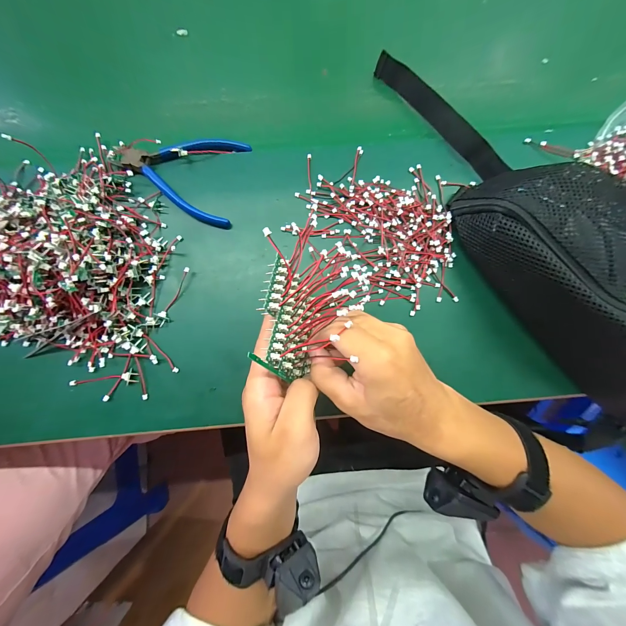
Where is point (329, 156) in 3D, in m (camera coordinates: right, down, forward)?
(0.019, -0.178, 0.319)

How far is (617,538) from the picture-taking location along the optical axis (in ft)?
0.707

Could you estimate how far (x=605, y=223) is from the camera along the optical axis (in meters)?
0.248

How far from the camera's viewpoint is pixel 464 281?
0.987 ft

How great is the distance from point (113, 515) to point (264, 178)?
3.124ft

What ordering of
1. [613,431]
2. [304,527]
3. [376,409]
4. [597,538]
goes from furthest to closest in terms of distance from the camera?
[304,527] > [613,431] > [597,538] > [376,409]

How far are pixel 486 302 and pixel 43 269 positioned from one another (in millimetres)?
422

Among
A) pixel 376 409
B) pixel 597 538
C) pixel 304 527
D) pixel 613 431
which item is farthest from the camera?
pixel 304 527

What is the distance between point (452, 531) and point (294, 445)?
32.2cm

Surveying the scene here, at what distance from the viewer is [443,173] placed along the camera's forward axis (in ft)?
1.033

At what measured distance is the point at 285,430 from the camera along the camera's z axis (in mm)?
188

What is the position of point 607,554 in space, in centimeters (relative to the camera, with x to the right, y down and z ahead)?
(22.3, 18.3, 21.2)

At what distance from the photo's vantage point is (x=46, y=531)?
0.401 metres

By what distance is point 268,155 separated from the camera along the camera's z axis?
322mm

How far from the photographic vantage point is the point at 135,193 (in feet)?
1.015

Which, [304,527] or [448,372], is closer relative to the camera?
[448,372]

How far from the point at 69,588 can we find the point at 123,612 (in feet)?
2.085

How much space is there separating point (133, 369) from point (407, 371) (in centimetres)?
26.2

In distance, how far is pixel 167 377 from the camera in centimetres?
28.4

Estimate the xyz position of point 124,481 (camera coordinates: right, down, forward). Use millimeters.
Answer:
(-529, 474, 787)

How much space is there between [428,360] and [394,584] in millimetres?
217

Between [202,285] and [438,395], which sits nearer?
[438,395]

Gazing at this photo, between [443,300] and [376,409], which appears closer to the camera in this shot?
[376,409]
